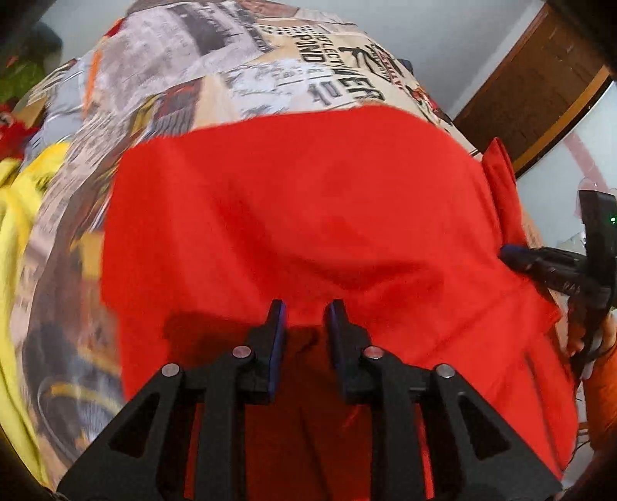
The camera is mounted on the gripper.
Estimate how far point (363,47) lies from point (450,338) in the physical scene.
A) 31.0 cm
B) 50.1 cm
B
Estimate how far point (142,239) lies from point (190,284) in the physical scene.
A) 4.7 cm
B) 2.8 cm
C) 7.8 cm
A
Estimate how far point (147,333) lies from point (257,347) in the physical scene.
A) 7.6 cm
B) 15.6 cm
A
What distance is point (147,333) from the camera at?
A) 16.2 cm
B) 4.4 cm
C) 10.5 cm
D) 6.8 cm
C
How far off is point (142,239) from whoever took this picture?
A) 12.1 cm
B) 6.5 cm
A
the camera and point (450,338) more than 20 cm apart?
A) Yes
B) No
B
